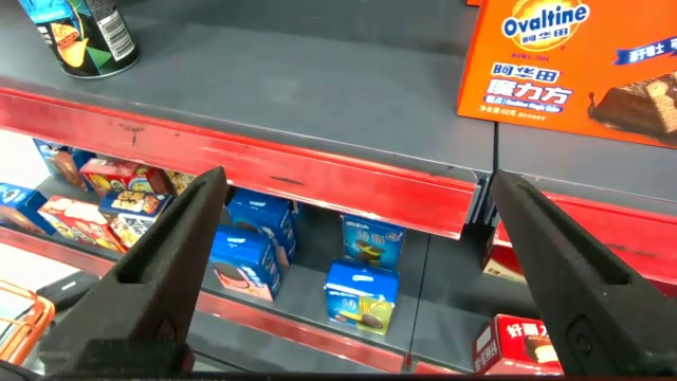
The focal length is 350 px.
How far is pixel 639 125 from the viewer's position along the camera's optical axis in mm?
216

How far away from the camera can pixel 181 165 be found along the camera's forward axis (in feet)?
0.908

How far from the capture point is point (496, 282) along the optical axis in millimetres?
596

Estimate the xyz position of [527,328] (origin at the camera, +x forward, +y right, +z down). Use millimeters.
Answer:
(443, 244, 177)

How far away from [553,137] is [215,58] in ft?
0.920

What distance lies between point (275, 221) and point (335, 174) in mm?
313

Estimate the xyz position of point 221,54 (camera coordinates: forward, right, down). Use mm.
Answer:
(321, -104, -123)

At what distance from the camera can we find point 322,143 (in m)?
0.241

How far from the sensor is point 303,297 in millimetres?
585

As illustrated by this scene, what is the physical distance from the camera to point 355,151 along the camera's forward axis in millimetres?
236

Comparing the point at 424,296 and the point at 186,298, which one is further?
the point at 424,296

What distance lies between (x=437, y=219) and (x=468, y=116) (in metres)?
0.079

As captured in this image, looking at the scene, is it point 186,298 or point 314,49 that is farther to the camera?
point 314,49

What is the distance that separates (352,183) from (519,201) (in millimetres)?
143

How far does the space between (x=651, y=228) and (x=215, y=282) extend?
1.849ft

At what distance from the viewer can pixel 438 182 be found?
22.1cm

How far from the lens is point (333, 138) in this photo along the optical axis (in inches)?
9.50

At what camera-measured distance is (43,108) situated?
287 millimetres

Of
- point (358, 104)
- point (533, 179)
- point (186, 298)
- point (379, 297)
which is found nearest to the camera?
point (186, 298)

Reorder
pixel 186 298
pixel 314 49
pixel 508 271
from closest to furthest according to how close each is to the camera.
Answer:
pixel 186 298 → pixel 314 49 → pixel 508 271

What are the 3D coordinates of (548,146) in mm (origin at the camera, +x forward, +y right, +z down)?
(227, 139, -28)

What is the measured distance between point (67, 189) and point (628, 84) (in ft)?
3.023

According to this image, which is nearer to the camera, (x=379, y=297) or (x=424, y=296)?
(x=379, y=297)
